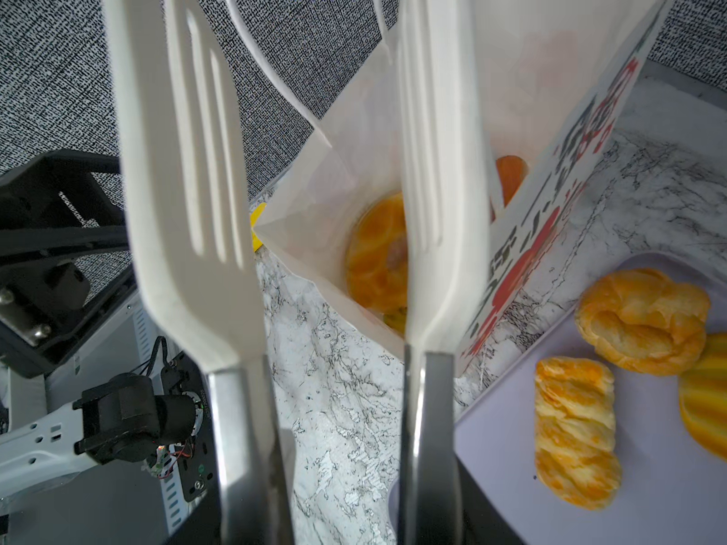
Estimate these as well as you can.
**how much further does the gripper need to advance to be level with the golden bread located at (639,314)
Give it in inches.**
6.1 in more.

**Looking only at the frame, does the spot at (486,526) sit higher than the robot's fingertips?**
No.

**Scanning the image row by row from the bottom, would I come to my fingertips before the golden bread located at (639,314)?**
Yes.

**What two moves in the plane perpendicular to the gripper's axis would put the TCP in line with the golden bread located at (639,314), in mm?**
Go 247 mm to the right and 64 mm down.

